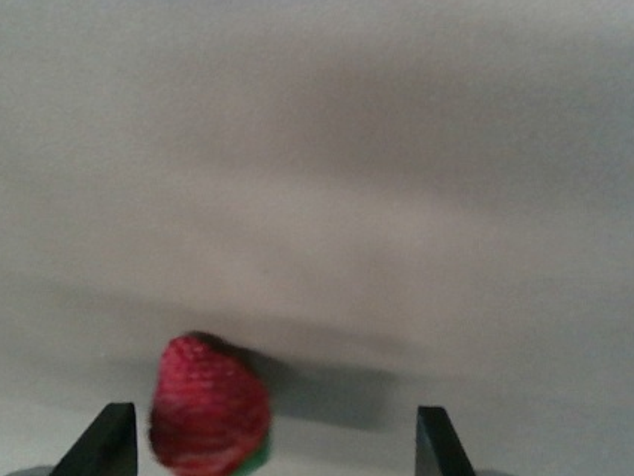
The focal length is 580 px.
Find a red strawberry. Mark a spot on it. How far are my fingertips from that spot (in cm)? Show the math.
Where the fingertips would meet: at (282, 425), depth ≈ 16.4 cm
Red strawberry: at (212, 403), depth ≈ 14.1 cm
Forward = object depth - fingertip depth = 14.1 - 16.4 = -2.3 cm
Right of the fingertips ≈ -1.6 cm
Down from the fingertips ≈ -1.4 cm
Distance = √(forward² + right² + down²) = √((-2.3)² + (-1.6)² + (-1.4)²) = 3.1 cm
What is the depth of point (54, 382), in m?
0.170
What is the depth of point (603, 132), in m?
0.131
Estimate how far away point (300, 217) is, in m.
0.144
